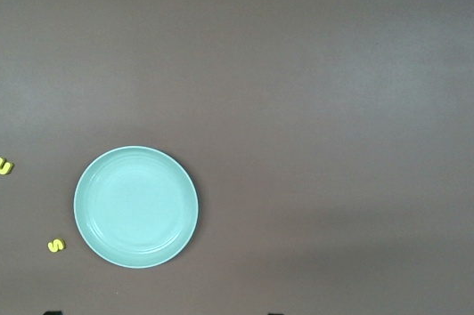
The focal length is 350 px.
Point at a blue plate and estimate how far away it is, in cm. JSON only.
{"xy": [136, 205], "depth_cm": 56.8}
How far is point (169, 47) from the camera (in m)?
0.533
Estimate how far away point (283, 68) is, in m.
0.536
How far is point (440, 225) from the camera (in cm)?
57.4
